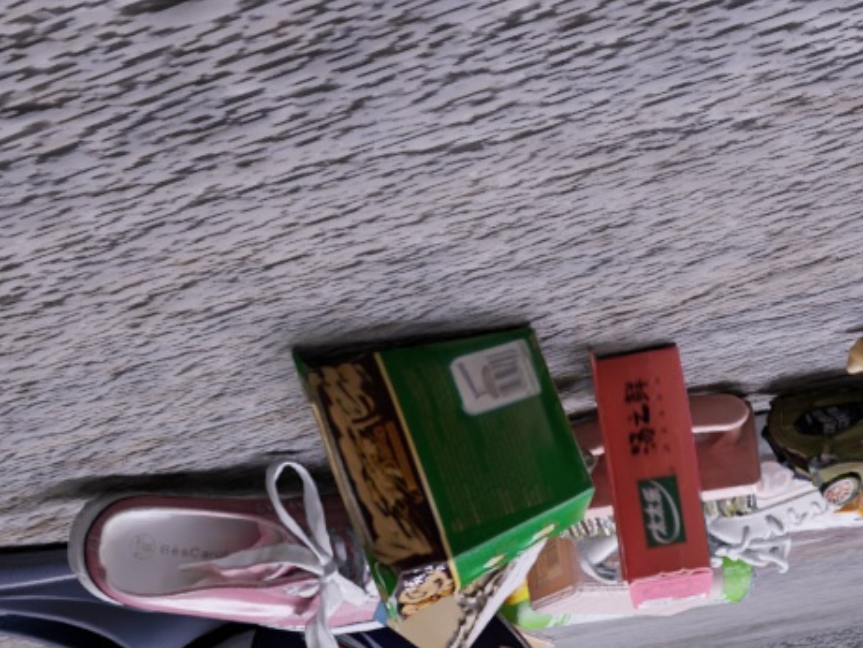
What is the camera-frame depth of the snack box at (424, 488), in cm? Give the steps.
Edge pixels: (303, 346), (405, 617)
True size across the view ≈ 12.9 cm
Size in pixels = sqrt((405 - 303)^2 + (617 - 346)^2) = 290 px
Focal length ≈ 1720 px
Depth = focal length * true size / size in pixels = 1720 * 12.9 / 290 = 76.5 cm
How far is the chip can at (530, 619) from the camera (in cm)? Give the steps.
Edge pixels: (505, 615), (754, 577)
True size across the view ≈ 20.3 cm
Size in pixels = sqrt((754 - 505)^2 + (615 - 577)^2) = 252 px
Depth = focal length * true size / size in pixels = 1720 * 20.3 / 252 = 138.6 cm
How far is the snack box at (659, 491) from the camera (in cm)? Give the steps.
Edge pixels: (636, 350), (672, 600)
True size across the view ≈ 12.4 cm
Size in pixels = sqrt((672 - 636)^2 + (600 - 350)^2) = 253 px
Depth = focal length * true size / size in pixels = 1720 * 12.4 / 253 = 84.3 cm
